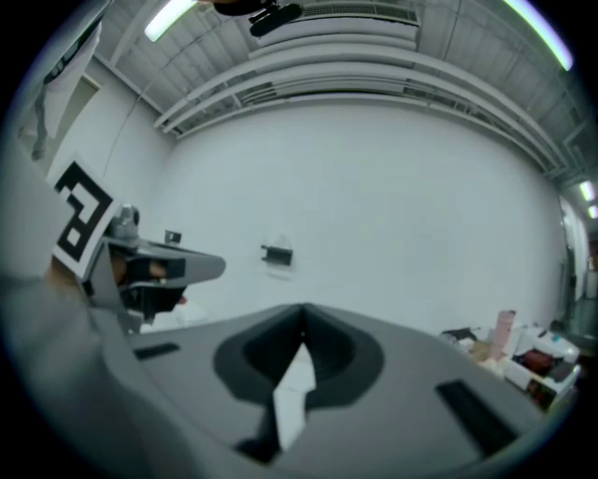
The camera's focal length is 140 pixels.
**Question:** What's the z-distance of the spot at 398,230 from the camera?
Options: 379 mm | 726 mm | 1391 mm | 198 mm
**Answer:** 726 mm

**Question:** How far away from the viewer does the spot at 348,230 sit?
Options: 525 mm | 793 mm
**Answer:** 793 mm

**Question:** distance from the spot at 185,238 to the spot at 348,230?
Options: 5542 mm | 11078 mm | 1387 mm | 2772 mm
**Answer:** 1387 mm

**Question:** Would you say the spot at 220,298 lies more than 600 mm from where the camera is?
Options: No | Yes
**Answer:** Yes

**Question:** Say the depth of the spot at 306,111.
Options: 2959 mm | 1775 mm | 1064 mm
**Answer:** 1064 mm

